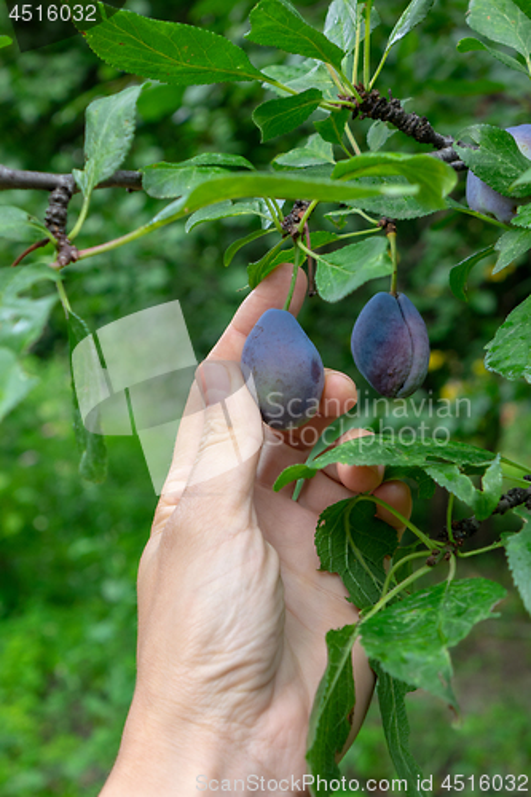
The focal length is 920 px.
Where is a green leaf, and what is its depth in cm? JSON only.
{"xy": [270, 188], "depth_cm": 25.7}
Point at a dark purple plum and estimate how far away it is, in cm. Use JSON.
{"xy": [283, 370], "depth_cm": 36.1}
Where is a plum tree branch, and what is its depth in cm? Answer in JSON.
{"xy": [405, 123], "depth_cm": 35.8}
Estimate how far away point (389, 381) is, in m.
0.385
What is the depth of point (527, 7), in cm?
36.3
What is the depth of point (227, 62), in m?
0.329
